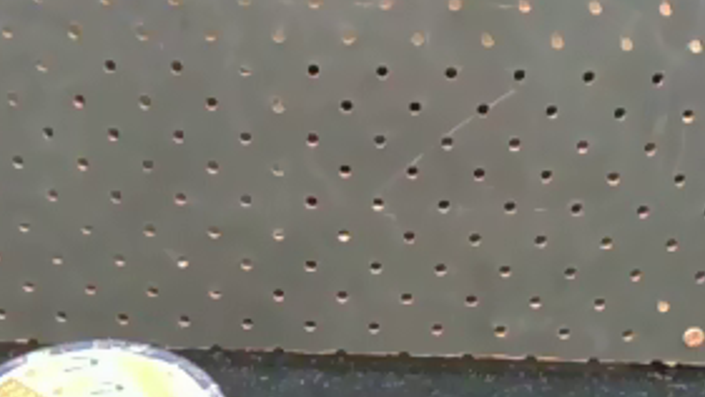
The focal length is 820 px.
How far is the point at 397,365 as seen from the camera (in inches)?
13.24

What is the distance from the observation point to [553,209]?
0.317 m

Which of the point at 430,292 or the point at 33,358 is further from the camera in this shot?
the point at 430,292

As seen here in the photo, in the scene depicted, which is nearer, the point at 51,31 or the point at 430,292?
the point at 51,31

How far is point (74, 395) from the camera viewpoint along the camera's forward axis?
10.48 inches

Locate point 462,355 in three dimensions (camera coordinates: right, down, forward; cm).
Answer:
(4.5, 6.4, 33.6)

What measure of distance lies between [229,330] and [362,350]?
0.181 ft

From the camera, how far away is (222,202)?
0.322 meters

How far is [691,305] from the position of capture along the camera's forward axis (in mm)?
325

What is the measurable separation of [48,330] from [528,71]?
0.723 ft

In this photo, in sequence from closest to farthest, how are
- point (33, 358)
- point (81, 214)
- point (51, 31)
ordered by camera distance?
point (33, 358) → point (51, 31) → point (81, 214)

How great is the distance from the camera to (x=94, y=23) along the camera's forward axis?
30.3 centimetres

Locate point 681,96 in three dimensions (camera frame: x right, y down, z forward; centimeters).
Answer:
(12.0, -3.7, 30.3)

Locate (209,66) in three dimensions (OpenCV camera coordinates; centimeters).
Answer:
(-5.3, -4.9, 30.6)

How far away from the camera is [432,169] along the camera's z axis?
0.314m

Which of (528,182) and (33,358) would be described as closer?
(33,358)

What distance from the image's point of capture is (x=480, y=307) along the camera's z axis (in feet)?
1.082

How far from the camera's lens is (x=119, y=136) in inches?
12.43

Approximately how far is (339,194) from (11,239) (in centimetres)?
13.5

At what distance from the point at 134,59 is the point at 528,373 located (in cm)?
19.7

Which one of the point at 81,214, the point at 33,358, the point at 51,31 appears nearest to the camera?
the point at 33,358

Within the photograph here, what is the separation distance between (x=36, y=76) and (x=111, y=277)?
0.278ft

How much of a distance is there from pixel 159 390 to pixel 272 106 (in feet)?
0.367
